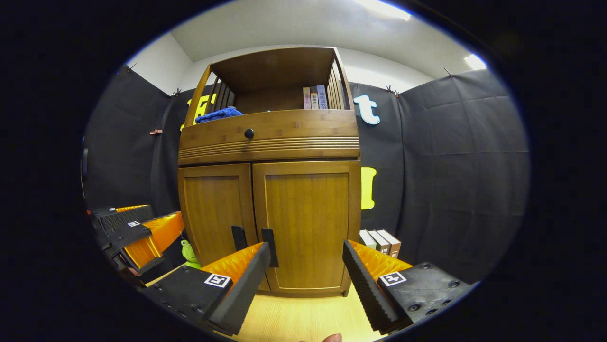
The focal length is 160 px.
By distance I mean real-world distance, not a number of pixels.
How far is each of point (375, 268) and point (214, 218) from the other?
0.429m

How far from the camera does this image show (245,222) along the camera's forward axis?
0.369m

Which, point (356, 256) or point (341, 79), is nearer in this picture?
point (356, 256)

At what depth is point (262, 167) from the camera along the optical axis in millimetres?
365

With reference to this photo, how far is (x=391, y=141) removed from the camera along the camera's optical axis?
1001 mm

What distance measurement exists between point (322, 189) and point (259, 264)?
272mm

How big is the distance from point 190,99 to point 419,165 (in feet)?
5.785

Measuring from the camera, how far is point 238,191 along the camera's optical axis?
1.214 ft

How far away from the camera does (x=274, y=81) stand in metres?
0.691

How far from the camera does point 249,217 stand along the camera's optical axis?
0.369 metres

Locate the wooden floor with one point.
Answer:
(303, 318)

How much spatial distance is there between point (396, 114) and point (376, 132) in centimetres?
34.6

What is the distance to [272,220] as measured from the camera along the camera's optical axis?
36.5 cm

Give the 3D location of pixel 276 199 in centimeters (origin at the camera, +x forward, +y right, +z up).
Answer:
(36.5, -7.0, -7.0)

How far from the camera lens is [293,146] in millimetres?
372

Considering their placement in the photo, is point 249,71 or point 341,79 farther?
point 249,71

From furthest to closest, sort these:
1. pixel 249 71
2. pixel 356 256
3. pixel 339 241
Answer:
pixel 249 71, pixel 339 241, pixel 356 256

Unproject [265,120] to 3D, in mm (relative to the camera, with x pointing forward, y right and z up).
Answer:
(380, -107, 167)
